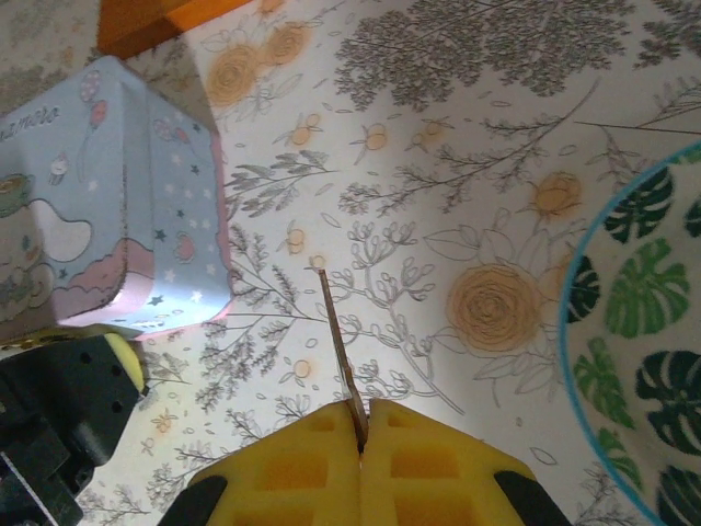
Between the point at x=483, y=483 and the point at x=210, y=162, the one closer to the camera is the point at x=483, y=483.
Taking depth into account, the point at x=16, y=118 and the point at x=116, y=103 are 3.1 inches apart.
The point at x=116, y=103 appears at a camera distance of 7.7 inches.
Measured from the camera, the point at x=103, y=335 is 8.4 inches away.
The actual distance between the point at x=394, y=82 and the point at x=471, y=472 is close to 8.2 inches.
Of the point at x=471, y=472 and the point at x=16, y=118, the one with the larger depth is the point at x=16, y=118.
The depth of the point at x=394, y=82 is 9.0 inches.
